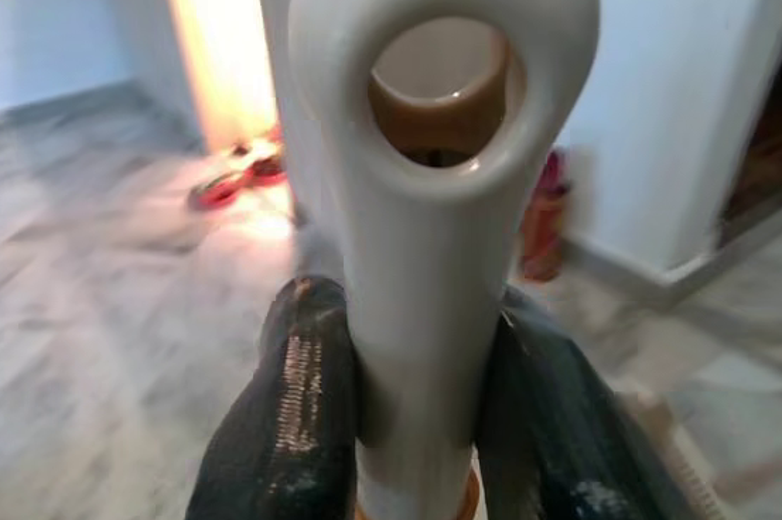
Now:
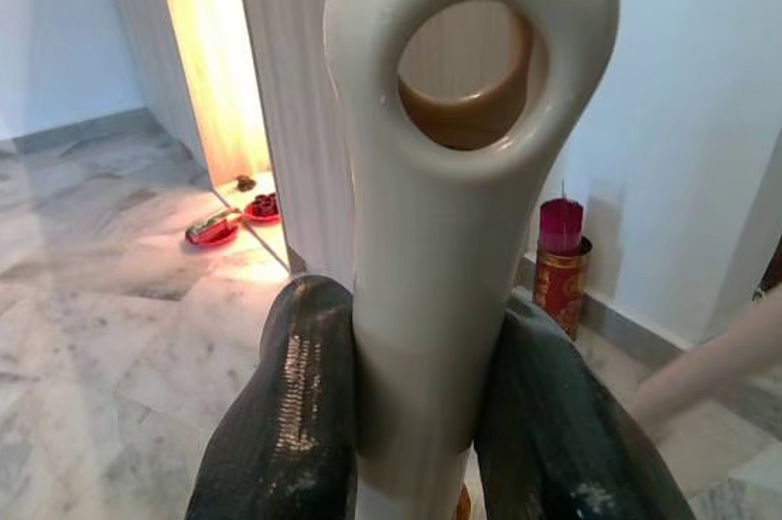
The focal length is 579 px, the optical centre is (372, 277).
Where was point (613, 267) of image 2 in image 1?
[590, 208]
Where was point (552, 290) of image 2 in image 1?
[538, 229]
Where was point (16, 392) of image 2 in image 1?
[46, 335]
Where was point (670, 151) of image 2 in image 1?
[640, 99]
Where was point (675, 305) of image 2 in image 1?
[645, 237]
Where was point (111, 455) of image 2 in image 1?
[145, 384]
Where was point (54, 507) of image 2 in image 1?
[100, 428]
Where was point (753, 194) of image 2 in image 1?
[710, 132]
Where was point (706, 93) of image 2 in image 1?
[670, 45]
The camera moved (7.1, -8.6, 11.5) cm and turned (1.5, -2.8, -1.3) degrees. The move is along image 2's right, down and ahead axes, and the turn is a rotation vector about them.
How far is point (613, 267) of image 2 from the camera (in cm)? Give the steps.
In image 1: (590, 208)
Lens distortion: small
With the camera's turn undone = (590, 208) rotated by (-1.5, 2.8, 1.3) degrees = (624, 227)
Disparity in y = 227 - 267 = -40 px
Pixels from centre = 227 - 277 = -50 px
Depth = (focal length * move down - pixels from centre * move ahead) / disparity = (579 * (-8.6) - (-50) * 11.5) / (-40) = (-4979.4 - (-575)) / (-40) = -4404.4 / (-40) = 110.1 cm
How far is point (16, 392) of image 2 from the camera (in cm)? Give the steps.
In image 1: (46, 335)
Lens distortion: small
With the camera's turn undone = (46, 335) rotated by (-1.5, 2.8, 1.3) degrees = (80, 342)
Disparity in x = 80 - 16 = 64 px
Pixels from centre = 80 - 372 = -292 px
Depth = (focal length * move right - pixels from centre * move ahead) / disparity = (579 * 7.1 - (-292) * 11.5) / 64 = (4110.9 - (-3358)) / 64 = 7468.9 / 64 = 116.7 cm
